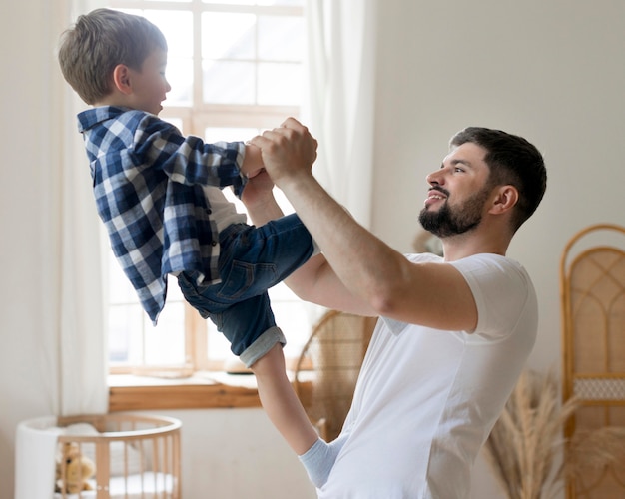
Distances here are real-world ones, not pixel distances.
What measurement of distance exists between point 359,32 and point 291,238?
290cm

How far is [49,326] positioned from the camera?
4047mm

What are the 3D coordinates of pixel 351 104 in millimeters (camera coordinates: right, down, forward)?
(186, -687, 4168)

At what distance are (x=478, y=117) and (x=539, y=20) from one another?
57 cm

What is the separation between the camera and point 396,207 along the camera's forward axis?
4289 millimetres

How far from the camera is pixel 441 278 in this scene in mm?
1398

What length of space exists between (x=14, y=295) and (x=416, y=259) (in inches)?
110

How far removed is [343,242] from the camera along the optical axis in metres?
1.26

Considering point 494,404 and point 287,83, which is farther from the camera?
point 287,83

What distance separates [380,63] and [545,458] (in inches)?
78.2

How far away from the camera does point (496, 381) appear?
1532 millimetres

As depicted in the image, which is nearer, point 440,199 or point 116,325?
point 440,199

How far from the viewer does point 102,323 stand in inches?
160

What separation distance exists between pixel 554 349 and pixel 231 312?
10.3 feet

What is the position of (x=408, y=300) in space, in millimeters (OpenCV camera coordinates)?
(144, 77, 1318)

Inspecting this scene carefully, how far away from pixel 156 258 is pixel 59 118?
9.43 ft

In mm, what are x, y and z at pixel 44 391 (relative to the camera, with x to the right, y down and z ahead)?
(-1238, 657, 4070)

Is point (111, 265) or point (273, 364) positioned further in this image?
point (111, 265)

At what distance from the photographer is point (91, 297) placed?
4.03 m

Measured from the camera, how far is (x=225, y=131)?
175 inches

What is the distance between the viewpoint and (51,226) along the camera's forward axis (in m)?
4.04
